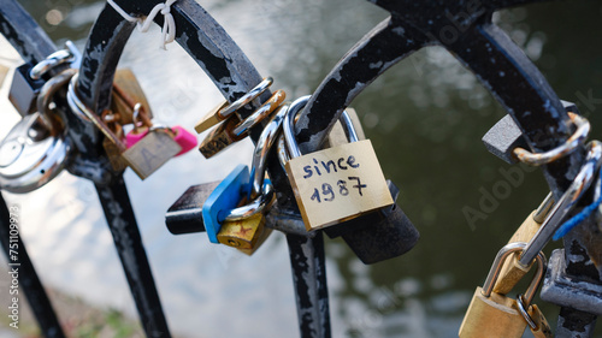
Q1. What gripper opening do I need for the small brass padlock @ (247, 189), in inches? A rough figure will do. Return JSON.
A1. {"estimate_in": 1}

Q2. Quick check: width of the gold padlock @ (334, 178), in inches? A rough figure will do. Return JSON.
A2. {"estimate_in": 2}

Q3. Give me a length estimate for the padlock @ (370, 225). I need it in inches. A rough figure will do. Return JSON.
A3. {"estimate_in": 3}

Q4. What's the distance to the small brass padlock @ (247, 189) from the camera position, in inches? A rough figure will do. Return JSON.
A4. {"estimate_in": 18}

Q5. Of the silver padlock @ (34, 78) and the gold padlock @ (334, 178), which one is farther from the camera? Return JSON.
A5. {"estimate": "silver padlock"}

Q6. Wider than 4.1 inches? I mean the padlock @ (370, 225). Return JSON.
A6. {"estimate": false}

